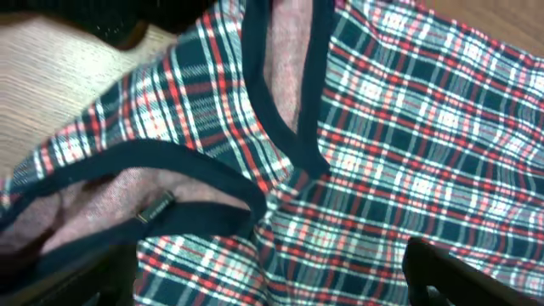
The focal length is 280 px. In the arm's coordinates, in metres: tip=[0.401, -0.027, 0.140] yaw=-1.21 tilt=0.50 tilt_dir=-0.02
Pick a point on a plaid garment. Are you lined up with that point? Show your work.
Plaid garment: pixel (431, 117)
Going straight down, the gripper lands at: (237, 194)
Error right in the image ≈ 0.192 m
Error up in the image ≈ 0.073 m
Image right, in the arm's axes = (cos(yaw), sin(yaw)) = (cos(-1.21), sin(-1.21)) = (0.353, -0.936)
Image up, in the arm's axes = (-sin(yaw), cos(yaw)) = (0.936, 0.353)
Move = error right × image right + error up × image up = 0.192 × (0.353, -0.936) + 0.073 × (0.936, 0.353) = (0.136, -0.154) m
New position = tip + move = (0.401, -0.027) + (0.136, -0.154) = (0.537, -0.181) m
Length of the move = √(0.136² + (-0.154)²) = 0.205 m
Lined up (within 0.02 m)? 0.205 ≥ 0.02, so no
